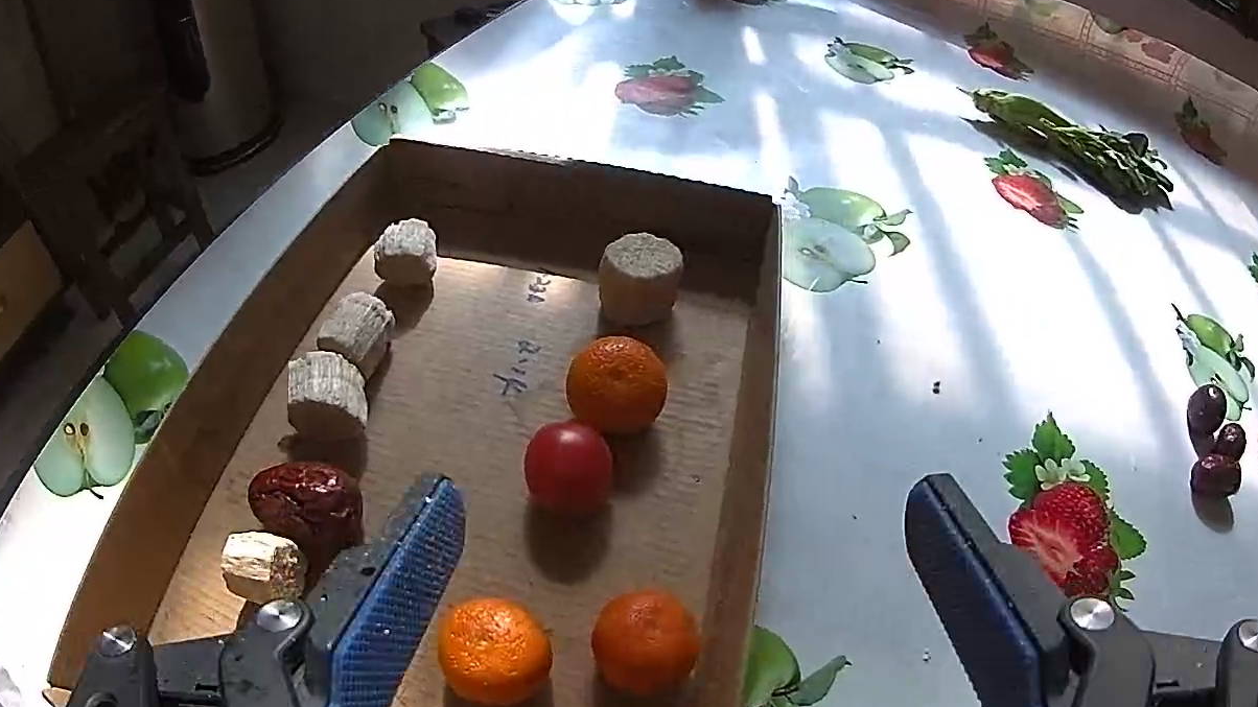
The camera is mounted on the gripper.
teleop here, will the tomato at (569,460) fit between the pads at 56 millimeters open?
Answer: Yep.
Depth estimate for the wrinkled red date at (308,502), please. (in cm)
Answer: ~17.4 centimeters.
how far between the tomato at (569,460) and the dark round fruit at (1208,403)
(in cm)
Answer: ~31.2 centimeters.
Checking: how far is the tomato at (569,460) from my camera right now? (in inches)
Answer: ~7.8 inches.
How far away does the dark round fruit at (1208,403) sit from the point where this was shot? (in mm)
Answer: ~249 millimeters.
